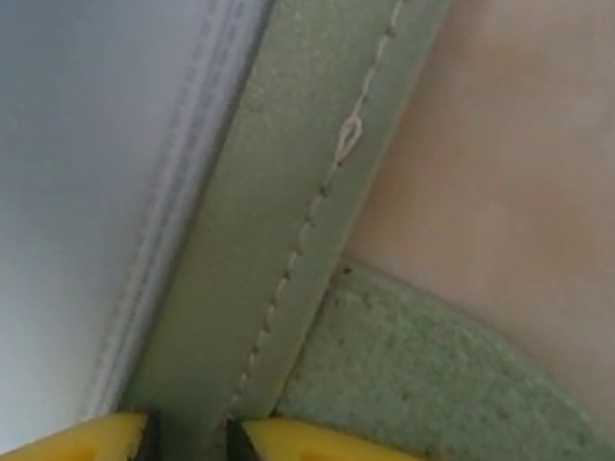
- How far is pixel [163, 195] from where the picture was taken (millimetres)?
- Depth: 83 millimetres.
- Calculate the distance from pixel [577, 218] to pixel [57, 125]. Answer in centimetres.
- Roughly 4.7 centimetres in a straight line.
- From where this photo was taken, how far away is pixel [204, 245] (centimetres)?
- It's 8.4 centimetres away.
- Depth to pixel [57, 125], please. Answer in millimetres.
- 82 millimetres.
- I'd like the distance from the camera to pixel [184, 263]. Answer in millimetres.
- Close to 85 millimetres.
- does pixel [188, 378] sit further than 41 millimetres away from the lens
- Yes.
